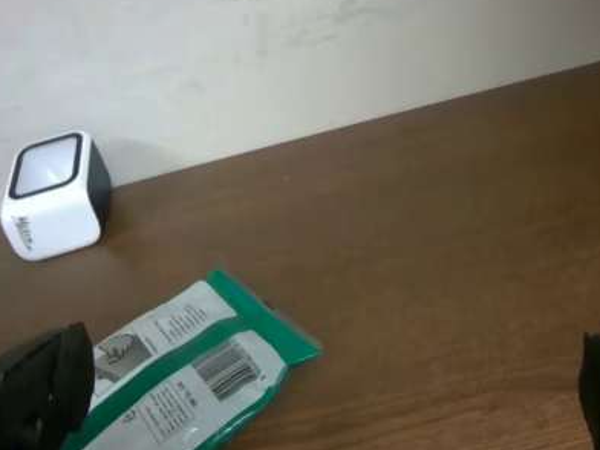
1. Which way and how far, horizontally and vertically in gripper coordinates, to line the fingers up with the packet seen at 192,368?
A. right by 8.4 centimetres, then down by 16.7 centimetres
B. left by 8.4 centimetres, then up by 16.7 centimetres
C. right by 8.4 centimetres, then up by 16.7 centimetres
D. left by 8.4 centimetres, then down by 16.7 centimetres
D. left by 8.4 centimetres, then down by 16.7 centimetres
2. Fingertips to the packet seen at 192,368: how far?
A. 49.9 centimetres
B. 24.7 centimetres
B. 24.7 centimetres
